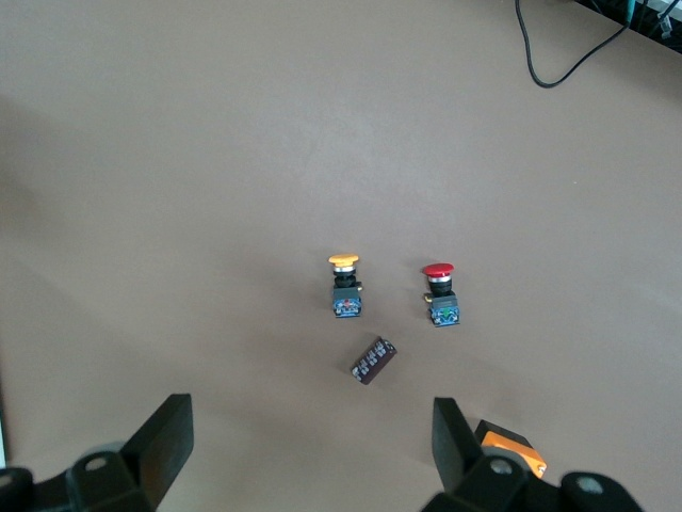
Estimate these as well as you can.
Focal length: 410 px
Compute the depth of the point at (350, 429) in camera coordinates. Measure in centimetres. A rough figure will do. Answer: approx. 58 centimeters
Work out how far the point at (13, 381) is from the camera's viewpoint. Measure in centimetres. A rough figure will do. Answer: approx. 59 centimeters
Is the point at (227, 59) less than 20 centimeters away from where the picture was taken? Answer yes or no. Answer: no
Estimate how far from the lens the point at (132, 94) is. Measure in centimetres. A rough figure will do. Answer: approx. 54 centimeters
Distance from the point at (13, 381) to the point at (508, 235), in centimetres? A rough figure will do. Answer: approx. 72 centimeters
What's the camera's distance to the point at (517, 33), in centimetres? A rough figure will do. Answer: approx. 51 centimeters
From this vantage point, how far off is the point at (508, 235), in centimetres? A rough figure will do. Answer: approx. 54 centimeters
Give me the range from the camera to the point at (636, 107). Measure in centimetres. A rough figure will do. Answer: approx. 52 centimeters
